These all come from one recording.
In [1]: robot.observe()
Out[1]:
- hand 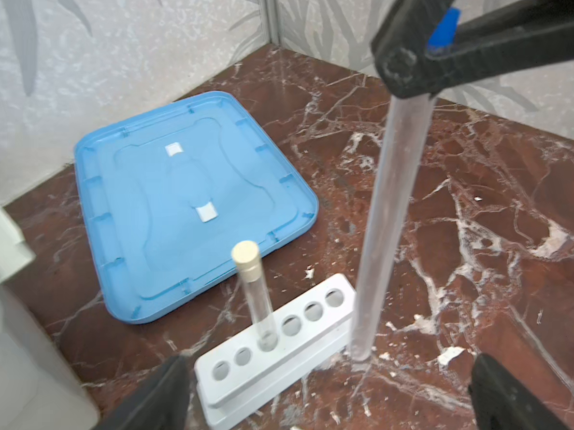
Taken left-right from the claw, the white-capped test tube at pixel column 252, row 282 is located 4.7 cm left.
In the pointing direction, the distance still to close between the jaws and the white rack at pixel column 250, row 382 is 10.3 cm.
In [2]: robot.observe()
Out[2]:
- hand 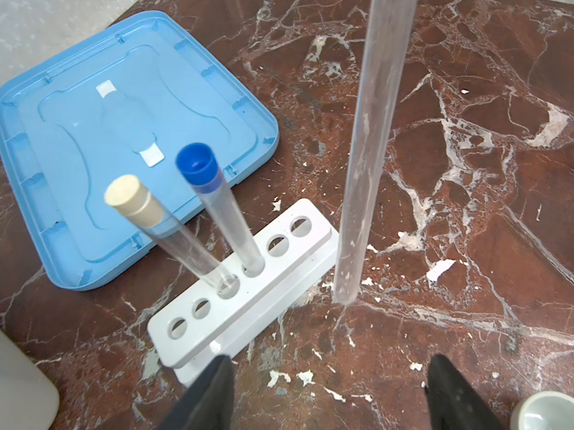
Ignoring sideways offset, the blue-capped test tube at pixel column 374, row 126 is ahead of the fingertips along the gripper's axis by 6.1 cm.
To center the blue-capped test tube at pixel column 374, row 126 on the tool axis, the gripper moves 1.9 cm right and 5.1 cm up.
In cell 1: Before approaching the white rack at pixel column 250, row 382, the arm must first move 6.1 cm left and 15.3 cm down.
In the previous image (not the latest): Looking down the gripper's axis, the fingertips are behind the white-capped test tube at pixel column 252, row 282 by 9.7 cm.
